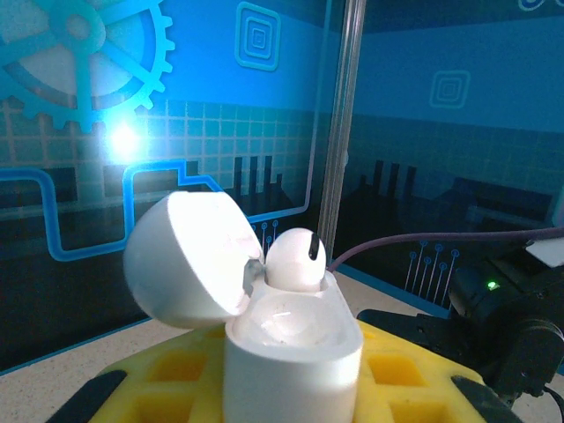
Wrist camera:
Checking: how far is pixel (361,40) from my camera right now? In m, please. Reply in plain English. In camera coordinates, pixel (361,40) has a depth of 0.844 m.
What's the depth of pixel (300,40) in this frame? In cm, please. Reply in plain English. From the lens, pixel (300,40) is about 76.7 cm away.
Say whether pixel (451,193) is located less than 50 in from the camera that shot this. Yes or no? yes
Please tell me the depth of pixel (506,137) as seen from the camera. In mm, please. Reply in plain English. Pixel (506,137) is at a depth of 661 mm.
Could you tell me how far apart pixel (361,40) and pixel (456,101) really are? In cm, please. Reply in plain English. Straight-line distance, pixel (361,40) to pixel (456,101): 28.8 cm.
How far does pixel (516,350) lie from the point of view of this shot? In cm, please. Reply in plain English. Pixel (516,350) has a depth from the camera of 21.3 cm.
